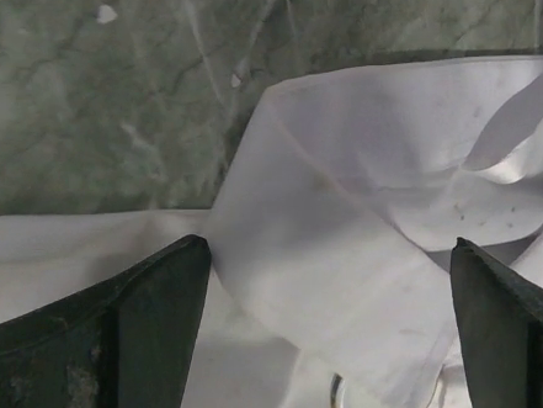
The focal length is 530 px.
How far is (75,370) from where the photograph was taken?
0.083 m

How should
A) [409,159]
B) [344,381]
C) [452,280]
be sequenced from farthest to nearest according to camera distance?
1. [344,381]
2. [409,159]
3. [452,280]

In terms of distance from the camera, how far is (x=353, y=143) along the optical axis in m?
0.155

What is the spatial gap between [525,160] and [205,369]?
0.423 ft

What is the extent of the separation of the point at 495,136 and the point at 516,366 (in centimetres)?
10.1

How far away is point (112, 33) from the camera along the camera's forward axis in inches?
5.39

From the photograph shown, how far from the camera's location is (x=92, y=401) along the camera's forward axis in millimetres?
88

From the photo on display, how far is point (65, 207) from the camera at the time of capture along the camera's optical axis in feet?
0.509

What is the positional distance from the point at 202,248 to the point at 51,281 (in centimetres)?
4.9

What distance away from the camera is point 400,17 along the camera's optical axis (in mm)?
149

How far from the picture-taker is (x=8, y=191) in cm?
15.0

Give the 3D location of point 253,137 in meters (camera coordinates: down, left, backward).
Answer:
(-0.018, 0.004, -0.143)

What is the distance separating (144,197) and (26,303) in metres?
0.046

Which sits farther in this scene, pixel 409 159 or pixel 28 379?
pixel 409 159

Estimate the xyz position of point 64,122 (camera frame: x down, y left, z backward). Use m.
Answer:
(-0.021, 0.052, -0.145)

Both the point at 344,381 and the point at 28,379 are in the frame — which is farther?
the point at 344,381

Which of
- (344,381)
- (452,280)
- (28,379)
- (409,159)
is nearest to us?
(28,379)

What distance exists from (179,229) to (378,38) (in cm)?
8.1

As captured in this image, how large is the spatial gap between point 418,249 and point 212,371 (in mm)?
80

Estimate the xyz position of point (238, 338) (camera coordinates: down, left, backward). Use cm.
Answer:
(4.4, 1.0, -17.9)

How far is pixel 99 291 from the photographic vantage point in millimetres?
108

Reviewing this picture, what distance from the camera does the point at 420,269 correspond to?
169 millimetres

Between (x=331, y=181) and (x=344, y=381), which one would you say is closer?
(x=331, y=181)
